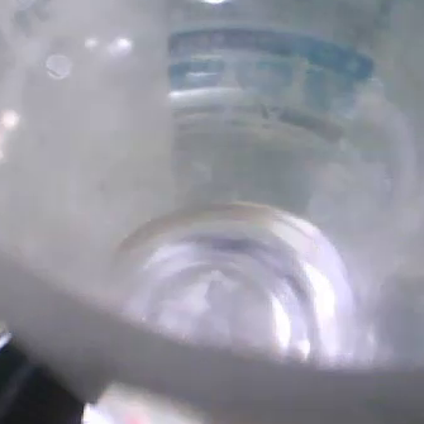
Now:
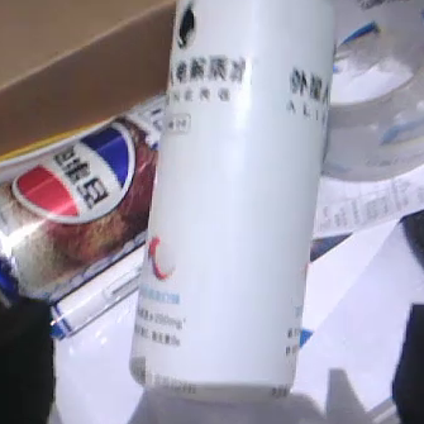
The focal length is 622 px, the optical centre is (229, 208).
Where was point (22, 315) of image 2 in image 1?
on the gripper
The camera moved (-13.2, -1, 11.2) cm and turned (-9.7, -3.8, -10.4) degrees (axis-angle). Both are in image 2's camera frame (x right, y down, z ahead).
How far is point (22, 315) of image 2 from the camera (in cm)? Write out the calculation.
Match in image 1: it moves with the camera, so can't triangulate
Depth by eye ≈ 10.8 cm
